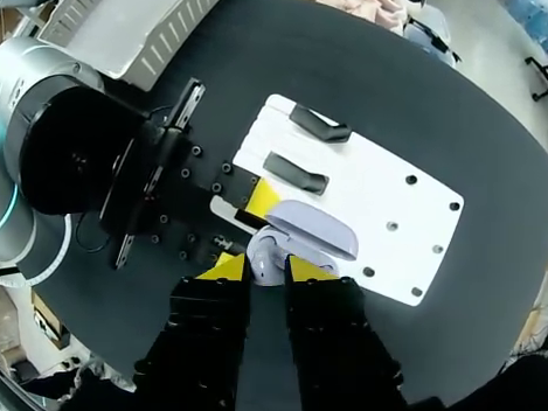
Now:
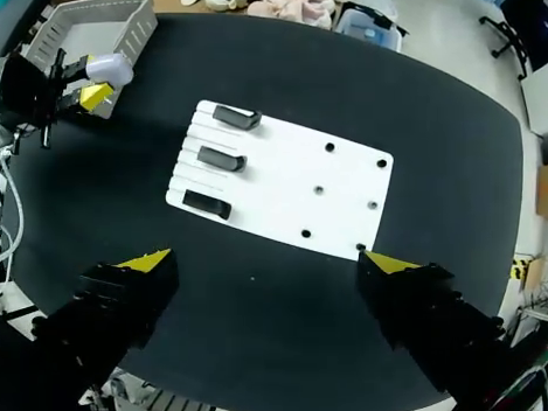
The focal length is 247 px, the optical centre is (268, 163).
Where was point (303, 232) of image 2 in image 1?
[365, 270]
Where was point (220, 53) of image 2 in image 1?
[299, 42]
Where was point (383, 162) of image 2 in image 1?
[456, 206]
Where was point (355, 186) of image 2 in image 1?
[426, 226]
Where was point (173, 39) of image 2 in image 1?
[239, 15]
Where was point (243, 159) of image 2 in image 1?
[324, 179]
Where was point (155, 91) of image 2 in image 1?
[214, 71]
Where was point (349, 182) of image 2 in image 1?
[422, 222]
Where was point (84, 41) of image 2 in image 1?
out of view
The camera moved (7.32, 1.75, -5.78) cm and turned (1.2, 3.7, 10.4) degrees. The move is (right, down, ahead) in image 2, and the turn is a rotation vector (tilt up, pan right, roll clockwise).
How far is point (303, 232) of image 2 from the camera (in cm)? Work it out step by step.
Match in image 1: (365, 270)
Lens distortion: too large to triangulate
Depth by eye ~ 31.2 cm
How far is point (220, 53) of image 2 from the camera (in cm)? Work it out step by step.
Match in image 1: (299, 42)
Lens distortion: too large to triangulate
Depth by eye ~ 37.8 cm
